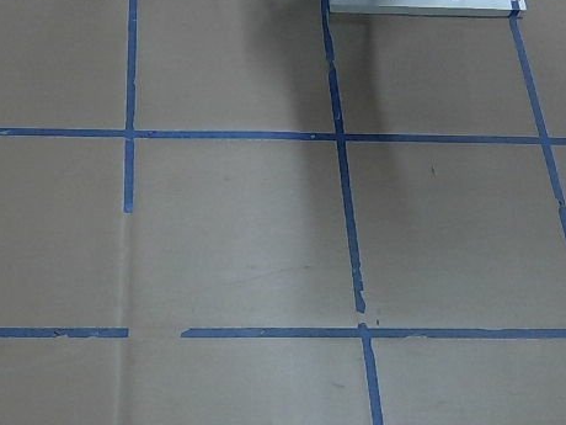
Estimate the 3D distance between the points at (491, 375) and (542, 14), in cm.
49.8
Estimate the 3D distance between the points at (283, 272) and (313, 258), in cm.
3.8
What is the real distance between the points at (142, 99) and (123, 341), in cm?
29.6
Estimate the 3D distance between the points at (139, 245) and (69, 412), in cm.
18.7
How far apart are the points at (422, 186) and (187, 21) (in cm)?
34.9
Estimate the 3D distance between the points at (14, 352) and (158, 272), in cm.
16.5
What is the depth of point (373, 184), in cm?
95.0
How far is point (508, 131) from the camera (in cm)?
99.5
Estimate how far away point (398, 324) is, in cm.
86.9
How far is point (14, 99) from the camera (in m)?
0.987
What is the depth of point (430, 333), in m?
0.868
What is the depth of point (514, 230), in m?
0.934
